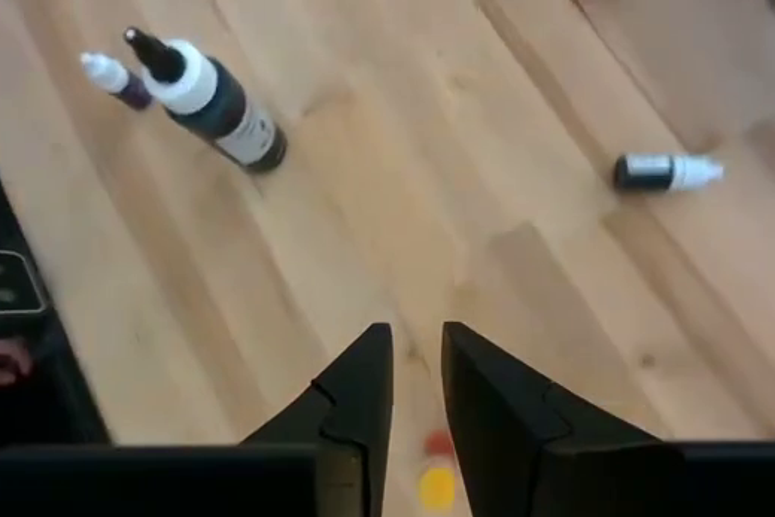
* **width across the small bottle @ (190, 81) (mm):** 32
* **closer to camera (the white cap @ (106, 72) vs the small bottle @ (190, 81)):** small bottle
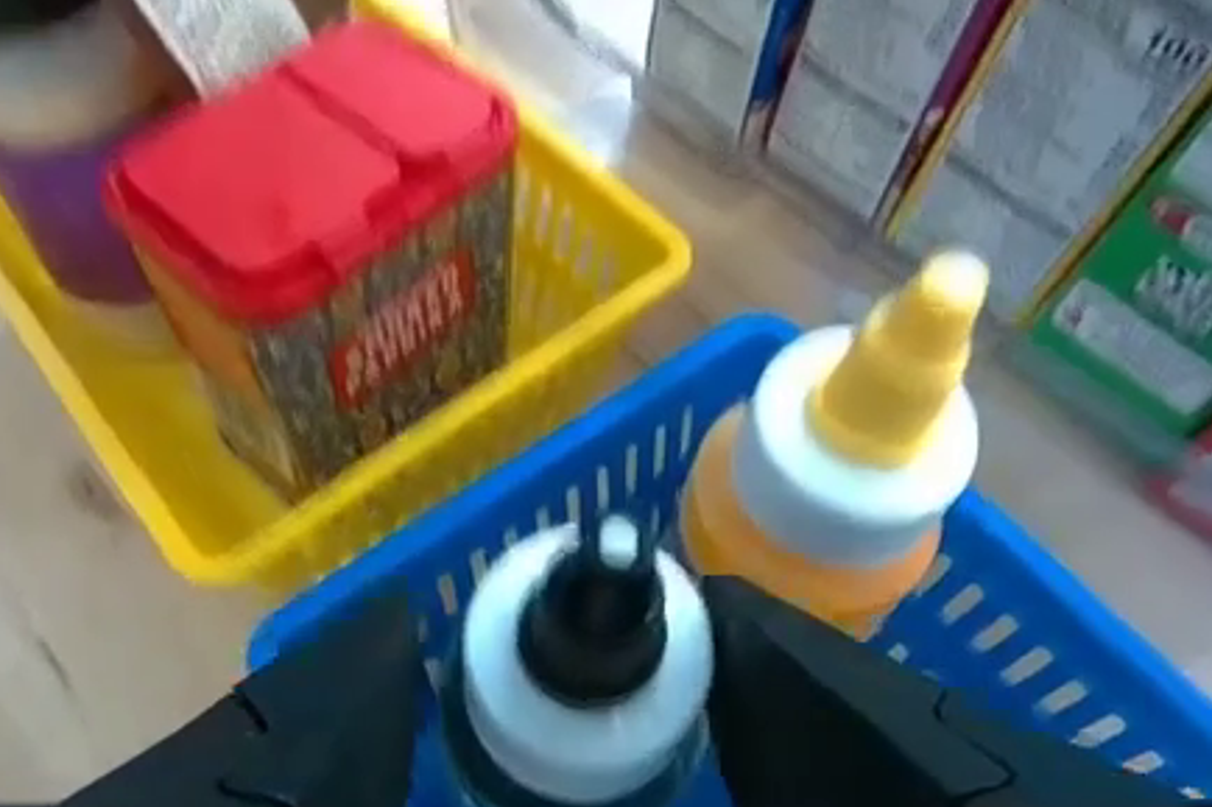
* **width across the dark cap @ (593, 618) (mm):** 13
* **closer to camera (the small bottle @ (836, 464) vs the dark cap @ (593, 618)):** dark cap
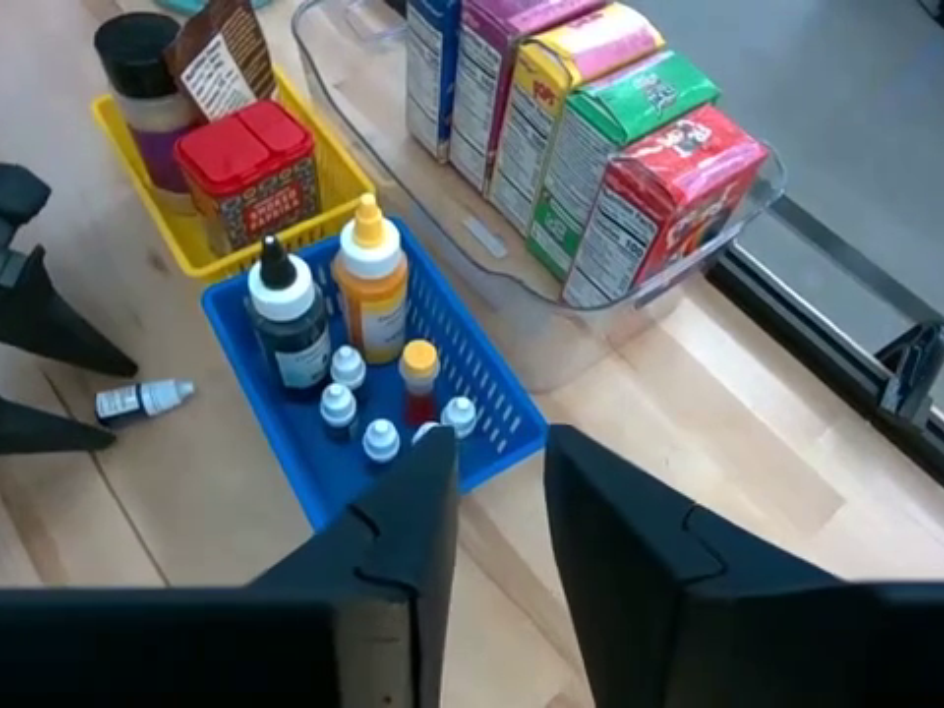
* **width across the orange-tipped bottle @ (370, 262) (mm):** 33
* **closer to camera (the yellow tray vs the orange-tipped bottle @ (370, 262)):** orange-tipped bottle
